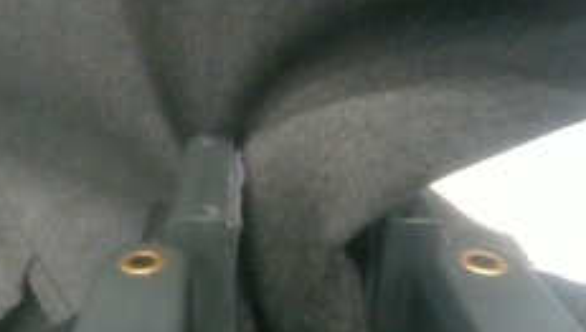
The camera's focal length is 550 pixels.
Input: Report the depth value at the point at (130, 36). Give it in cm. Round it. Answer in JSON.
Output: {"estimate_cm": 9}
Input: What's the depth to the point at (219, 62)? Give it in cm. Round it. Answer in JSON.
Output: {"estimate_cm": 9}
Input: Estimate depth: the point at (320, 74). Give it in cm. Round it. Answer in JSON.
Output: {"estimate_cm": 9}
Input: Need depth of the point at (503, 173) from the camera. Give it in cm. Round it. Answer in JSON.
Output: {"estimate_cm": 25}
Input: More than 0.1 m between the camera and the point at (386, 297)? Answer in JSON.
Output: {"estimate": false}
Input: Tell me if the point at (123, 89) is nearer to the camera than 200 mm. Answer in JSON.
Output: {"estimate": true}
